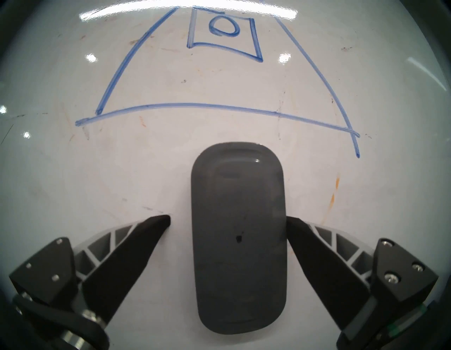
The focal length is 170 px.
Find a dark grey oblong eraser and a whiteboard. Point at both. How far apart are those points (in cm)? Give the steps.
Dark grey oblong eraser: pixel (237, 178), depth ≈ 9.9 cm
Whiteboard: pixel (116, 93), depth ≈ 11.7 cm
Difference in the image plane ≈ 10.8 cm
Depth difference = 11.7 - 9.9 = 1.8 cm
Total distance = √(difference in the image plane² + depth difference²) = √(10.8² + 1.8²) = 10.9 cm
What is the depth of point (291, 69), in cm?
13.8
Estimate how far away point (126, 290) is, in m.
0.071
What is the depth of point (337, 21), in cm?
15.3
